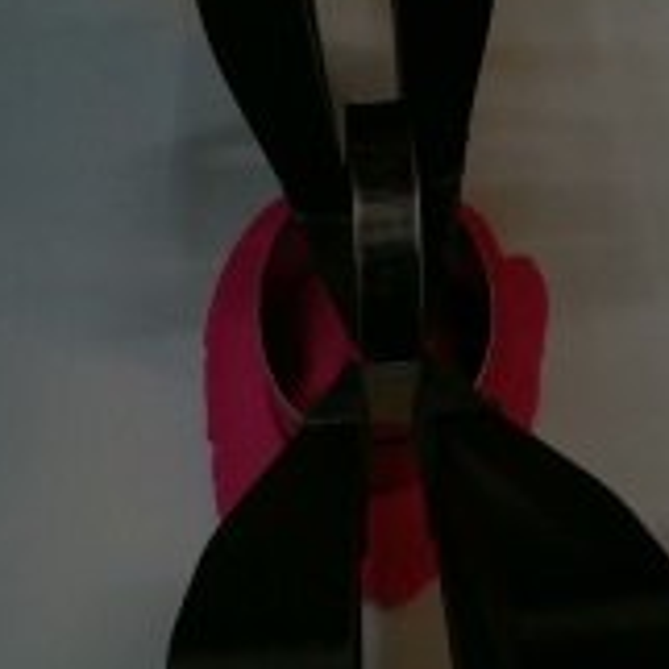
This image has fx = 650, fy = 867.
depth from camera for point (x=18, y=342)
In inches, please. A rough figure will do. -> Its depth is about 7 inches.
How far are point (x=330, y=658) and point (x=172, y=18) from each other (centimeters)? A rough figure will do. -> roughly 16 centimeters
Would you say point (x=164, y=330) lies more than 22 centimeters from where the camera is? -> No
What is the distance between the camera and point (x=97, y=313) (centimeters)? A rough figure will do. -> 17 centimeters.
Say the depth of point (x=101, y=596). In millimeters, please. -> Roughly 152 millimeters.
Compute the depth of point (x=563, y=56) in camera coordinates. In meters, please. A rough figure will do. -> About 0.19 meters.
